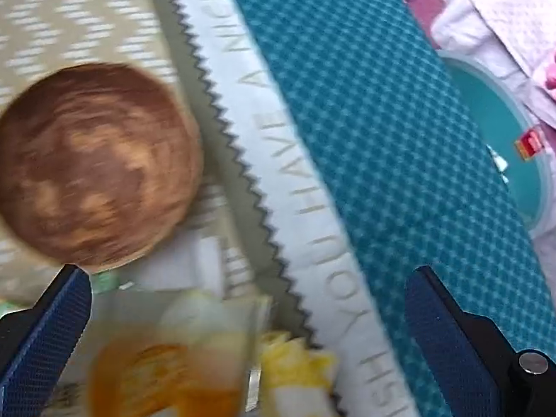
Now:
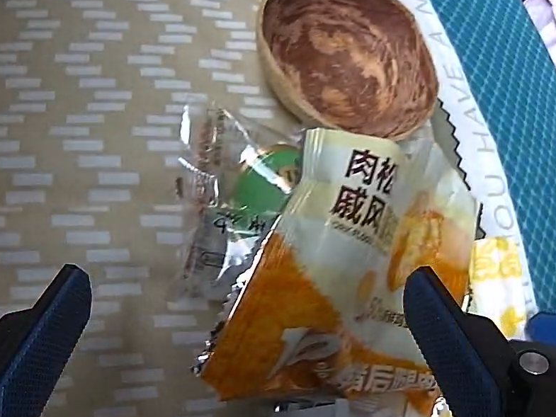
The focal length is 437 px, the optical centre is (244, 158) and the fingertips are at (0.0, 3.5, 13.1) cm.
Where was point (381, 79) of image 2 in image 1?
[148, 169]
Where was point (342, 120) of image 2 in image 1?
[99, 231]
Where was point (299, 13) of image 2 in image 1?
[49, 119]
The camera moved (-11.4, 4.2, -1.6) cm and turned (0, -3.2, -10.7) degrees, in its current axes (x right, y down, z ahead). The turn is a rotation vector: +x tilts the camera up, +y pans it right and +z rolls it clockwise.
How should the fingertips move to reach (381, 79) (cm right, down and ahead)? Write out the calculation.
Same point in image 1: (148, 169)
Lens distortion: small
Without the rotation = (148, 169) rotated by (0, 3.2, 10.7) degrees = (173, 153)
Shift in x = 173 - 381 = -208 px
Pixels from centre = 173 - 244 = -71 px
Depth = (focal length * move right - pixels from centre * move ahead) / shift = (437 * (-11.4) - (-71) * (-1.6)) / (-208) = (-4981.8 - 113.6) / (-208) = -5095.4 / (-208) = 24.5 cm
Right of the camera ≈ 8.1 cm
Down from the camera ≈ -4.6 cm
Offset = (right, down, depth) - fingertips = (8.1, -4.6, 24.5) - (0.0, 3.5, 13.1) = (8.1, -8.1, 11.4) cm
If I closed now, would that point be between the fingertips? no
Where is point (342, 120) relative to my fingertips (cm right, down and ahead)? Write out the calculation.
Same point in image 1: (99, 231)
Lens distortion: small
Without the rotation = (99, 231) rotated by (0, 3.2, 10.7) degrees = (115, 204)
Shift in x = 115 - 342 = -227 px
Pixels from centre = 115 - 244 = -129 px
Depth = (focal length * move right - pixels from centre * move ahead) / shift = (437 * (-11.4) - (-129) * (-1.6)) / (-227) = (-4981.8 - 206.4) / (-227) = -5188.2 / (-227) = 22.9 cm
Right of the camera ≈ 5.3 cm
Down from the camera ≈ -2.0 cm
Offset = (right, down, depth) - fingertips = (5.3, -2.0, 22.9) - (0.0, 3.5, 13.1) = (5.3, -5.5, 9.8) cm
If I closed now, would that point be between the fingertips? no
